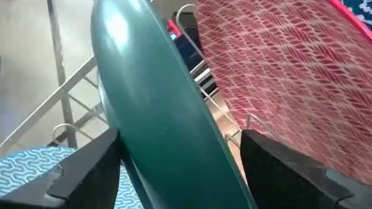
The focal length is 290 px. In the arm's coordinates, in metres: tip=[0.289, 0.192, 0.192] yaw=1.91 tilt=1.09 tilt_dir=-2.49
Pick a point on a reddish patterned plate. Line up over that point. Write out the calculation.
Reddish patterned plate: pixel (296, 62)
Going straight down, the gripper lands at: (182, 141)
Error right in the picture ≈ 0.049 m
Error up in the picture ≈ 0.067 m
Picture right, in the arm's axes = (cos(yaw), sin(yaw)) = (cos(1.91), sin(1.91)) = (-0.333, 0.943)
Picture up, in the arm's axes = (-sin(yaw), cos(yaw)) = (-0.943, -0.333)
Move = error right × picture right + error up × picture up = 0.049 × (-0.333, 0.943) + 0.067 × (-0.943, -0.333) = (-0.079, 0.024) m
Target = tip + move = (0.289, 0.192) + (-0.079, 0.024) = (0.210, 0.216) m
Distance to move = √((-0.079)² + 0.024²) = 0.083 m
Lined up already (within 0.02 m)? 0.083 ≥ 0.02, so no
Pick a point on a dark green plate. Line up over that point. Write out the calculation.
Dark green plate: pixel (162, 119)
Going straight down, the gripper lands at: (182, 141)
Error right in the picture ≈ 0.006 m (measured in the arm's xy plane; from this camera angle, the point appears left of the landing spot)
Error up in the picture ≈ -0.006 m (measured in the arm's xy plane; from this camera angle, the point appears above the landing spot)
Picture right, in the arm's axes = (cos(yaw), sin(yaw)) = (cos(1.91), sin(1.91)) = (-0.333, 0.943)
Picture up, in the arm's axes = (-sin(yaw), cos(yaw)) = (-0.943, -0.333)
Move = error right × picture right + error up × picture up = 0.006 × (-0.333, 0.943) + (-0.006) × (-0.943, -0.333) = (0.004, 0.008) m
Target = tip + move = (0.289, 0.192) + (0.004, 0.008) = (0.293, 0.200) m
Distance to move = √(0.004² + 0.008²) = 0.009 m
Lined up already (within 0.02 m)? 0.009 < 0.02, so yes
